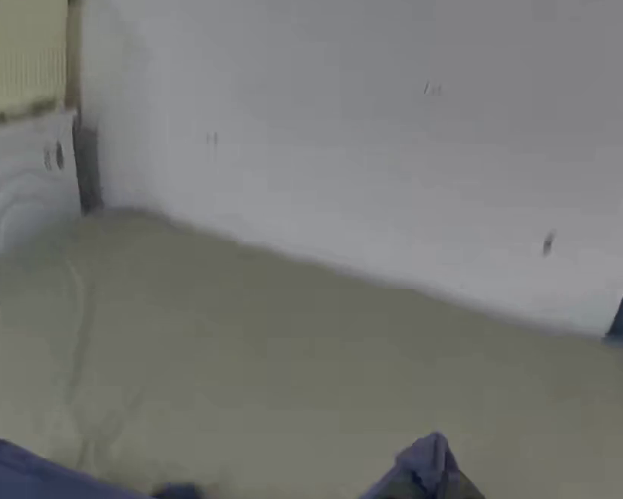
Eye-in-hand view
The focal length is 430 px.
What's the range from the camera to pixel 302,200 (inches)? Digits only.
46.0

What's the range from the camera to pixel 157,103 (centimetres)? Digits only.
133.2

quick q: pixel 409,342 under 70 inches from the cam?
yes

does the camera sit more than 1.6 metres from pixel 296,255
no

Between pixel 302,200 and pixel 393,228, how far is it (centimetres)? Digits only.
26.4

